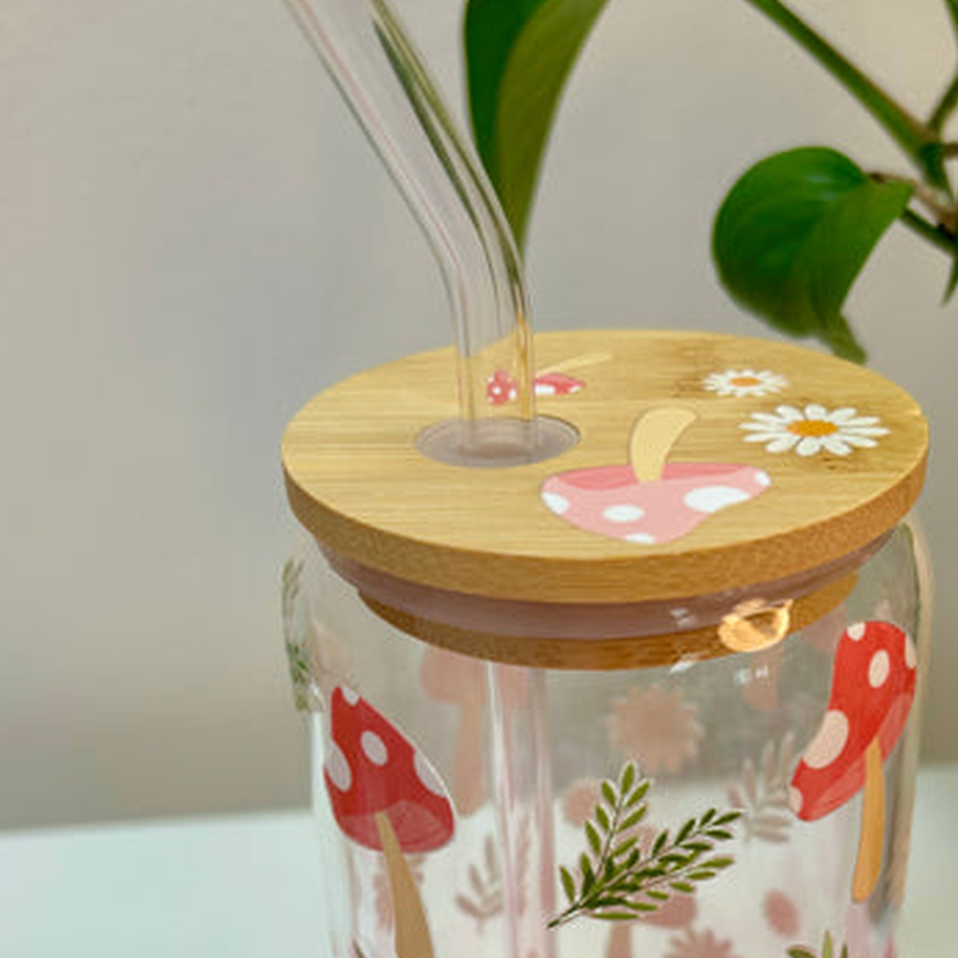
What is the maximum extent of the wooden lid at (625,481)?
Answer:
7.4 centimeters
